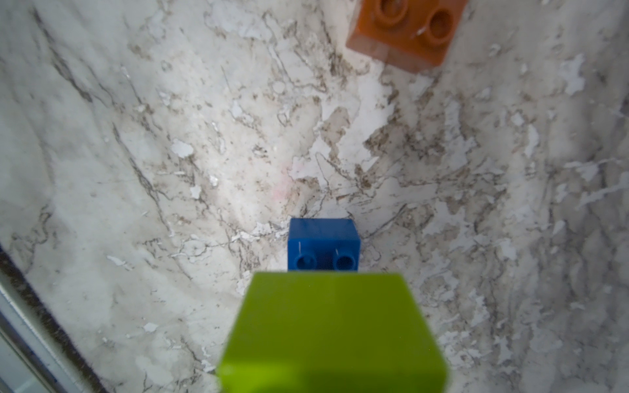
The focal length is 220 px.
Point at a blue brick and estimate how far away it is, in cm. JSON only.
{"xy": [324, 240], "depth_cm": 9.4}
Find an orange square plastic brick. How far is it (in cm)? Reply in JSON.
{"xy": [403, 31], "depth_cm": 7.0}
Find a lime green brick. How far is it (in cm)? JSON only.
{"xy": [365, 346], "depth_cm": 4.7}
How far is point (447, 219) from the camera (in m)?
0.115
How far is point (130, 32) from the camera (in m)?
0.082
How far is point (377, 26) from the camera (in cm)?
7.0
